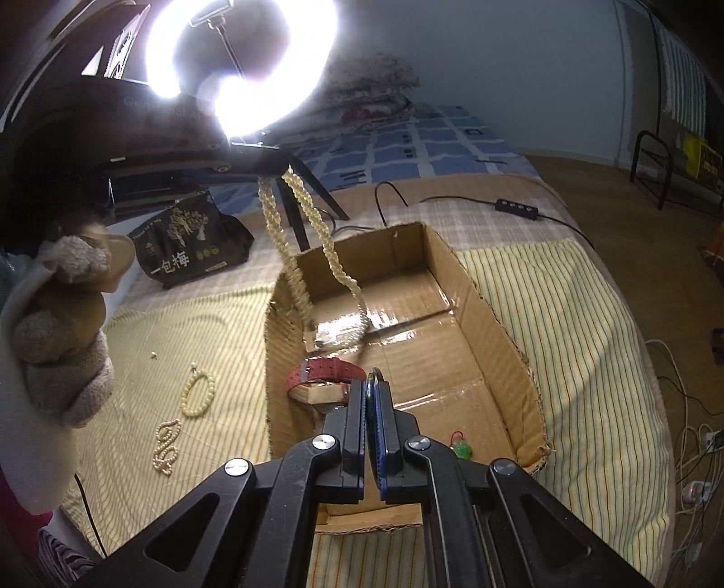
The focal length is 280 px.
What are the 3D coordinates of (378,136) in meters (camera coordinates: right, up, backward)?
(0.050, 0.625, -0.834)

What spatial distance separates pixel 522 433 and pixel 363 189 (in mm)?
497

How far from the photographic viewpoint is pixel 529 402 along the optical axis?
6.08 inches

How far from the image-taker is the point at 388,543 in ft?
0.51

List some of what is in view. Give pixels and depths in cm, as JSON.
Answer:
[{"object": "brown box", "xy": [472, 316], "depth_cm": 22.9}, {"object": "red strap", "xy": [328, 369], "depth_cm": 20.1}, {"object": "yellow-striped sheet", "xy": [566, 326], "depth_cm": 22.8}]

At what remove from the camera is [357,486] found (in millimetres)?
65

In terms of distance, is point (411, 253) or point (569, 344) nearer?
point (569, 344)

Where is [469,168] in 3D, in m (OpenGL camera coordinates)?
(0.232, 0.324, -0.527)

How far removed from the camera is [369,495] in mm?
181

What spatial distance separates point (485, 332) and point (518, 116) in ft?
5.39

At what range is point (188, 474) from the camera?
0.719 feet

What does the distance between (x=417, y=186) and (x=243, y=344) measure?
0.41m

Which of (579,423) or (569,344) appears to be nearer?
(579,423)

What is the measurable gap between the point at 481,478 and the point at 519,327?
8.61 inches

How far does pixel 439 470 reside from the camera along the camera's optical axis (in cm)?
6.5

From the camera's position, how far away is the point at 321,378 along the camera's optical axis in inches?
7.76

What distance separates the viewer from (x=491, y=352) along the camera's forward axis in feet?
0.67

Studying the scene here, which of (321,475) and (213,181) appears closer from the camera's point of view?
(321,475)
